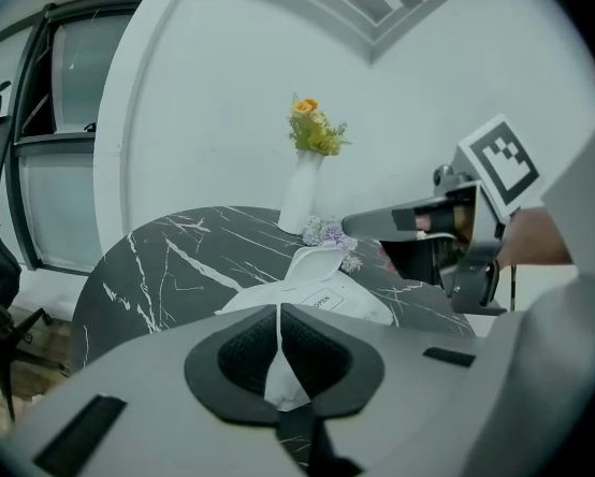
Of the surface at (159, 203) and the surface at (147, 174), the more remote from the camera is the surface at (159, 203).
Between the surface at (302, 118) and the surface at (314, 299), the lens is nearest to the surface at (314, 299).
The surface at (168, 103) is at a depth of 32 cm.
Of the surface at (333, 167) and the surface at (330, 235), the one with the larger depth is the surface at (333, 167).
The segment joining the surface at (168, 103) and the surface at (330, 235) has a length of 65 cm.
